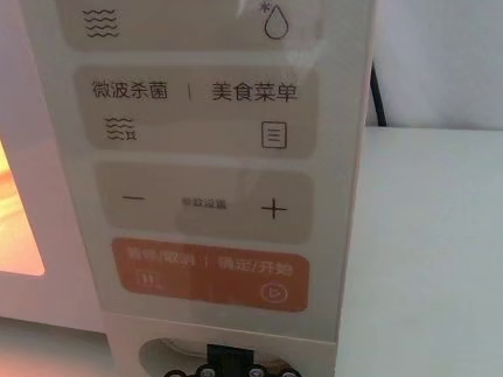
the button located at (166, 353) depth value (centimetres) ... 17
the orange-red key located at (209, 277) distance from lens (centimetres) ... 14
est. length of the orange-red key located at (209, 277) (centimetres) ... 6
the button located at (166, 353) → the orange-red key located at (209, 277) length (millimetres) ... 48
